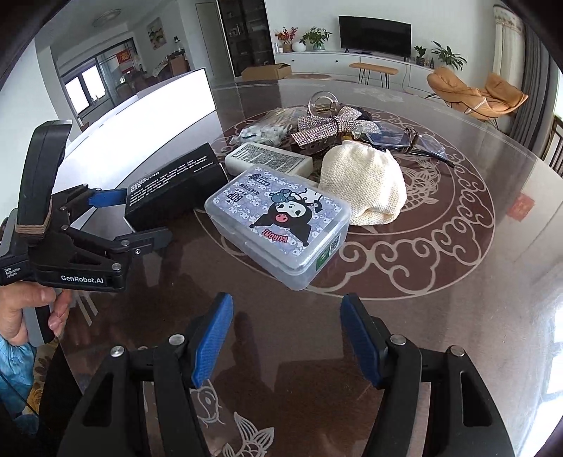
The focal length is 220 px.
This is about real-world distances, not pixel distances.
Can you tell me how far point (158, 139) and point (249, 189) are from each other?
10.57 inches

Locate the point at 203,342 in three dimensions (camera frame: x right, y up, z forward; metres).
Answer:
(-0.031, -0.039, 0.073)

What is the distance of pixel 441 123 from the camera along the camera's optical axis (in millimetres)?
257

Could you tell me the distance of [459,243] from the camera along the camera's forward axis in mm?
131

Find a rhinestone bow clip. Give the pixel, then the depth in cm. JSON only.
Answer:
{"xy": [327, 123], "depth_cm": 17.0}

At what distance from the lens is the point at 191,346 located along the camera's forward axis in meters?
0.07

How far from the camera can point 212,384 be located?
0.10 metres

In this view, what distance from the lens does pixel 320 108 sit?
0.613 feet

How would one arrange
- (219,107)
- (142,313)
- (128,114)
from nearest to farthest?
(142,313)
(128,114)
(219,107)

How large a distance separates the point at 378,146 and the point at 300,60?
114.29 inches

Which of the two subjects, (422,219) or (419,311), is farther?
(422,219)

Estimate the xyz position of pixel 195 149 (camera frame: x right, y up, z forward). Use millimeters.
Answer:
(-89, 92, 189)

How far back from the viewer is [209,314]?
3.54 inches

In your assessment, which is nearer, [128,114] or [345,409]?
[345,409]

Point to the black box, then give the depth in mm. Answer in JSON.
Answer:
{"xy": [172, 190], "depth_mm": 161}

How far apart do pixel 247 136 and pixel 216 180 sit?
0.07m

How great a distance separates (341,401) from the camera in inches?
3.45

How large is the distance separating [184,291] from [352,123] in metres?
0.19

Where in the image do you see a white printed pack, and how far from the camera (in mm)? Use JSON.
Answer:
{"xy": [267, 158], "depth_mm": 184}

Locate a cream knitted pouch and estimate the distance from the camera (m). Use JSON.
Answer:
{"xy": [362, 183], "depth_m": 0.129}

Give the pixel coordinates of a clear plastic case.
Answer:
(278, 225)

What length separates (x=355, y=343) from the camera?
0.08m
